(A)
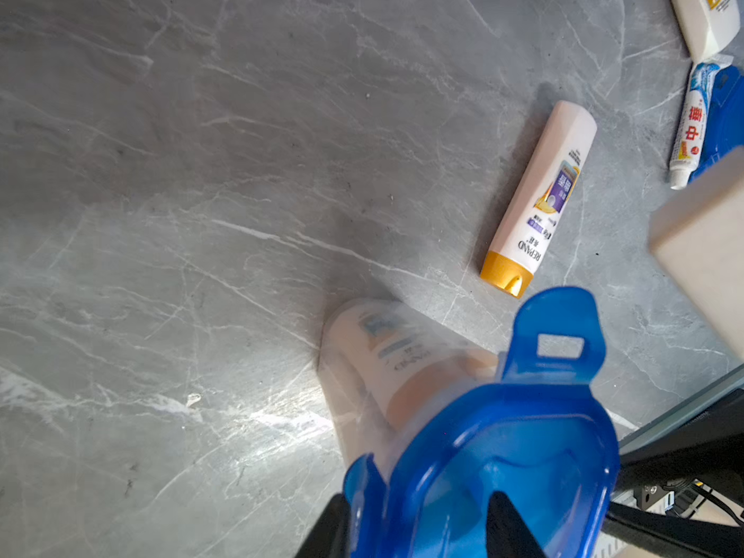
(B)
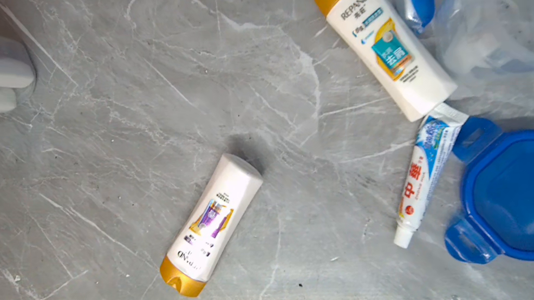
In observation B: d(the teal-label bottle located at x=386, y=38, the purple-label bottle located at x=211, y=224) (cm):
19.4
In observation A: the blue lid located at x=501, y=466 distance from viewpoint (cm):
9.8
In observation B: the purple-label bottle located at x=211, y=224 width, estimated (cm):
3.8
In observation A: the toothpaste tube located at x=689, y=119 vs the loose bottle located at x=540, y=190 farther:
toothpaste tube
